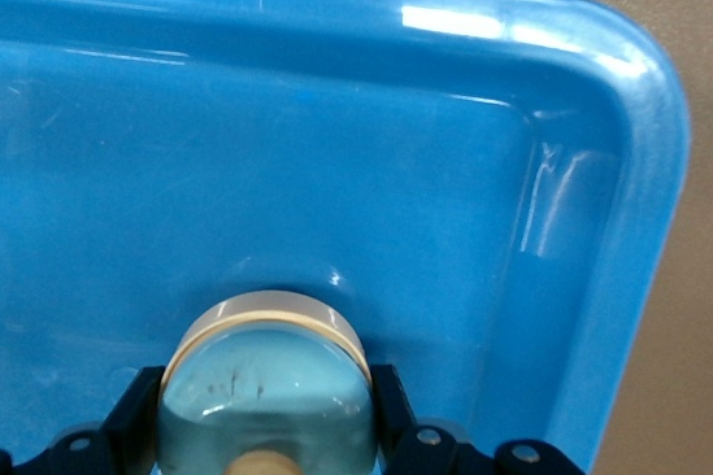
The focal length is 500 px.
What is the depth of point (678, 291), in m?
0.153
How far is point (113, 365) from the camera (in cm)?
16.7
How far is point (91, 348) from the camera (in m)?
0.166
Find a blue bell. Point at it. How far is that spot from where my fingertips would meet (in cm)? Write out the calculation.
Where the fingertips would meet: pixel (267, 386), depth ≈ 16.4 cm
Blue bell: pixel (268, 402), depth ≈ 11.7 cm
Ahead = object depth - fingertip depth = 11.7 - 16.4 = -4.7 cm
Right of the fingertips ≈ 0.3 cm
Down from the fingertips ≈ -1.3 cm
Distance = √(ahead² + right² + down²) = √((-4.7)² + 0.3² + (-1.3)²) = 4.9 cm
